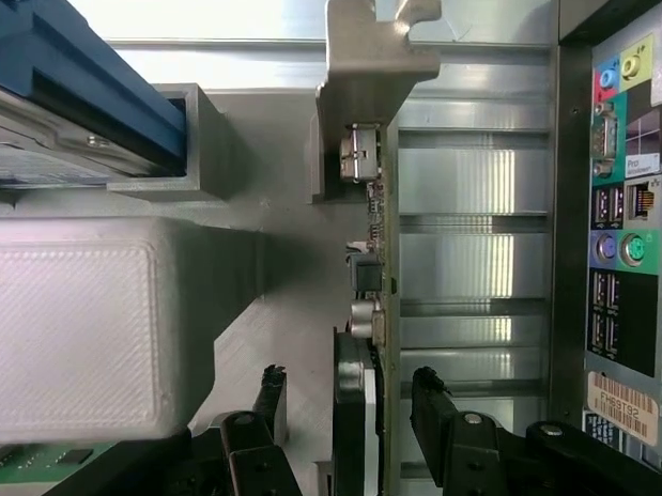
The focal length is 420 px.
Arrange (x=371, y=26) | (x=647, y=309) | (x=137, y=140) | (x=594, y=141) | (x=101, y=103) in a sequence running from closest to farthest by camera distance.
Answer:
1. (x=371, y=26)
2. (x=101, y=103)
3. (x=137, y=140)
4. (x=647, y=309)
5. (x=594, y=141)

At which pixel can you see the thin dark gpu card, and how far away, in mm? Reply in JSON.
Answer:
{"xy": [359, 422], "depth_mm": 117}

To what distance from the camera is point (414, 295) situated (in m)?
0.20

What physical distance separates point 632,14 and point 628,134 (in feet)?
0.14

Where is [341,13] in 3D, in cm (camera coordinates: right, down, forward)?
(0.2, -3.9, 6.9)

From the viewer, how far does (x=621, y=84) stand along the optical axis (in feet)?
0.54

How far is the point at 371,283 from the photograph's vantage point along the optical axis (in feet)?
0.39

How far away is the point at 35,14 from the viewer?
0.07 meters

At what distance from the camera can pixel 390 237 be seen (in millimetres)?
113

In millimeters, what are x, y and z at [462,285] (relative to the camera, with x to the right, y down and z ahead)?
(63, 18, 200)

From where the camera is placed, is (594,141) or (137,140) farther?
(594,141)

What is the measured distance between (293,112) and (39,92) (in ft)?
0.41

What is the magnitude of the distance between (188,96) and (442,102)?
0.373 ft

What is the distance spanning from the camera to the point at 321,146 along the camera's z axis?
0.483ft

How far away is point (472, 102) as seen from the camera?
0.20 metres

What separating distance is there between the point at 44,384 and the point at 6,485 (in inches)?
6.45

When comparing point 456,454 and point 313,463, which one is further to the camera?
point 313,463

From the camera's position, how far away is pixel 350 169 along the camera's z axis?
0.12m
